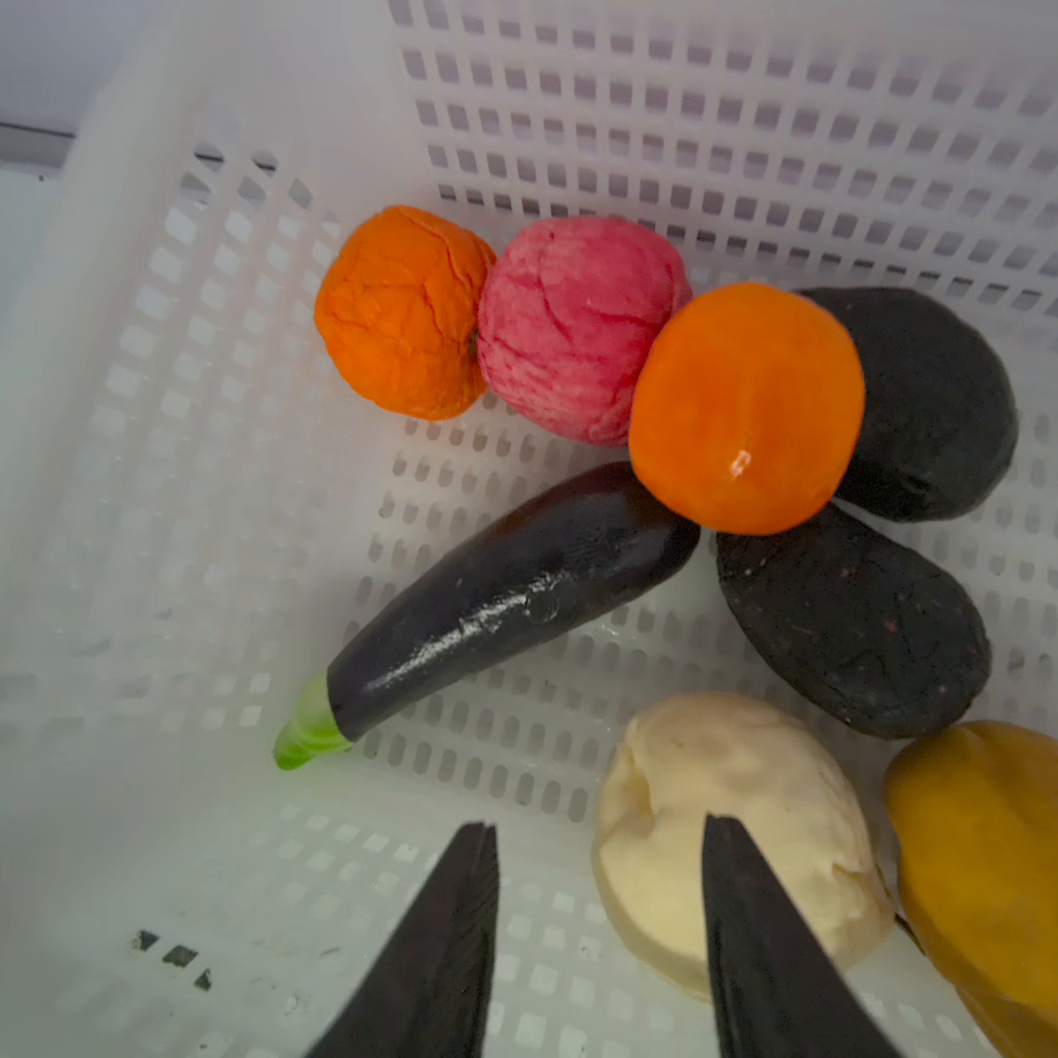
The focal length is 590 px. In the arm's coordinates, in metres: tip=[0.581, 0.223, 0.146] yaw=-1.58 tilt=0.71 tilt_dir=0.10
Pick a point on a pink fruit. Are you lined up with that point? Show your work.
Pink fruit: pixel (573, 329)
Where the gripper would land if lowered straight down: (610, 774)
Gap right in the picture ≈ -0.008 m
Gap up in the picture ≈ 0.113 m
Picture right, in the arm's axes = (cos(yaw), sin(yaw)) = (cos(-1.58), sin(-1.58)) = (-0.009, -1.000)
Picture up, in the arm's axes = (-sin(yaw), cos(yaw)) = (1.000, -0.009)
Move = gap right × picture right + gap up × picture up = -0.008 × (-0.009, -1.000) + 0.113 × (1.000, -0.009) = (0.113, 0.007) m
New position = tip + move = (0.581, 0.223) + (0.113, 0.007) = (0.694, 0.230) m
Distance to move = √(0.113² + 0.007²) = 0.113 m
Lined up (within 0.02 m)? 0.113 ≥ 0.02, so no
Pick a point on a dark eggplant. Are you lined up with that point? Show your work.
Dark eggplant: pixel (517, 587)
Where the gripper would land if lowered straight down: (610, 774)
Gap right in the picture ≈ -0.028 m
Gap up in the picture ≈ 0.049 m
Picture right, in the arm's axes = (cos(yaw), sin(yaw)) = (cos(-1.58), sin(-1.58)) = (-0.009, -1.000)
Picture up, in the arm's axes = (-sin(yaw), cos(yaw)) = (1.000, -0.009)
Move = gap right × picture right + gap up × picture up = -0.028 × (-0.009, -1.000) + 0.049 × (1.000, -0.009) = (0.049, 0.028) m
New position = tip + move = (0.581, 0.223) + (0.049, 0.028) = (0.630, 0.251) m
Distance to move = √(0.049² + 0.028²) = 0.056 m
Lined up (within 0.02 m)? 0.056 ≥ 0.02, so no
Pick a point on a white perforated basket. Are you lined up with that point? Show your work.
White perforated basket: pixel (31, 549)
Where the gripper would land if lowered straight down: (610, 774)
Gap right in the picture ≈ -0.130 m
Gap up in the picture ≈ 0.051 m
Picture right, in the arm's axes = (cos(yaw), sin(yaw)) = (cos(-1.58), sin(-1.58)) = (-0.009, -1.000)
Picture up, in the arm's axes = (-sin(yaw), cos(yaw)) = (1.000, -0.009)
Move = gap right × picture right + gap up × picture up = -0.130 × (-0.009, -1.000) + 0.051 × (1.000, -0.009) = (0.052, 0.130) m
New position = tip + move = (0.581, 0.223) + (0.052, 0.130) = (0.633, 0.353) m
Distance to move = √(0.052² + 0.130²) = 0.140 m
Lined up (within 0.02 m)? 0.140 ≥ 0.02, so no
